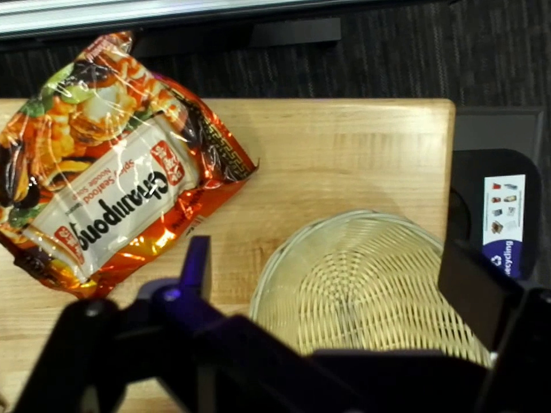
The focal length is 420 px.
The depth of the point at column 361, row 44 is 1.231 metres.
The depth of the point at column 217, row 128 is 0.274 metres.
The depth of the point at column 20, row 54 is 1.150 metres.
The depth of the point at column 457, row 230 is 0.841 metres.
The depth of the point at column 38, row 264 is 0.285 metres.
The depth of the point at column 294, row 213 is 0.320 metres.
